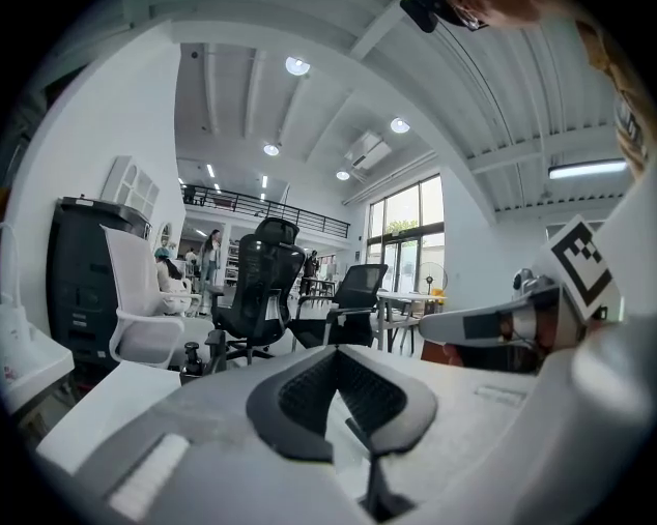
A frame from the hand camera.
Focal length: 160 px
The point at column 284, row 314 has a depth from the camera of 1.077 m.
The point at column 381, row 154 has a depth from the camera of 4.048 m.
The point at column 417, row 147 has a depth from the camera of 3.490 m.
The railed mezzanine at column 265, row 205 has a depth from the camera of 5.293 m.
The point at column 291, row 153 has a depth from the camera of 5.167 m.
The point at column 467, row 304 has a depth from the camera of 2.614 m.
